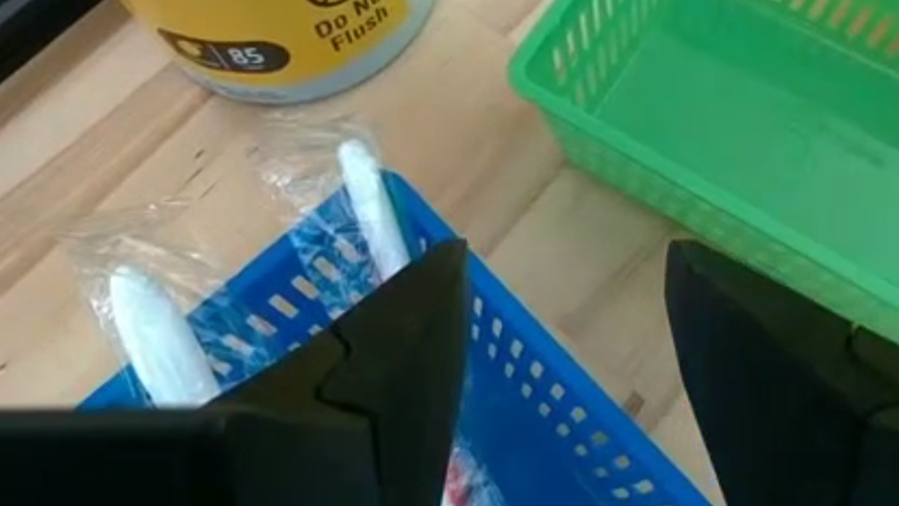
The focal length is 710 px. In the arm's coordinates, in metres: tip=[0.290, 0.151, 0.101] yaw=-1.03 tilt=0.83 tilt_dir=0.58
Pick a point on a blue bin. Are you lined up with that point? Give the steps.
Blue bin: pixel (530, 422)
Where the gripper would land, going straight down: (563, 344)
Gap right in the image ~ -0.008 m
Gap up in the image ~ -0.011 m
Image right, in the arm's axes = (cos(yaw), sin(yaw)) = (cos(-1.03), sin(-1.03)) = (0.515, -0.857)
Image up, in the arm's axes = (-sin(yaw), cos(yaw)) = (0.857, 0.515)
Move = gap right * image right + gap up * image up = -0.008 * (0.515, -0.857) + (-0.011) * (0.857, 0.515) = (-0.014, 0.001) m
New position = tip + move = (0.290, 0.151) + (-0.014, 0.001) = (0.276, 0.152) m
Distance to move = sqrt((-0.014)**2 + 0.001**2) = 0.014 m
Lined up (within 0.02 m)? 0.014 < 0.02, so yes
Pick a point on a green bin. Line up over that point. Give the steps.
Green bin: pixel (850, 170)
Where the gripper would land, going straight down: (563, 344)
Gap right in the image ~ 0.096 m
Gap up in the image ~ 0.066 m
Image right, in the arm's axes = (cos(yaw), sin(yaw)) = (cos(-1.03), sin(-1.03)) = (0.515, -0.857)
Image up, in the arm's axes = (-sin(yaw), cos(yaw)) = (0.857, 0.515)
Move = gap right * image right + gap up * image up = 0.096 * (0.515, -0.857) + 0.066 * (0.857, 0.515) = (0.106, -0.048) m
New position = tip + move = (0.290, 0.151) + (0.106, -0.048) = (0.396, 0.103) m
Distance to move = sqrt(0.106**2 + (-0.048)**2) = 0.116 m
Lined up to begin with (within 0.02 m)? 0.116 >= 0.02, so no
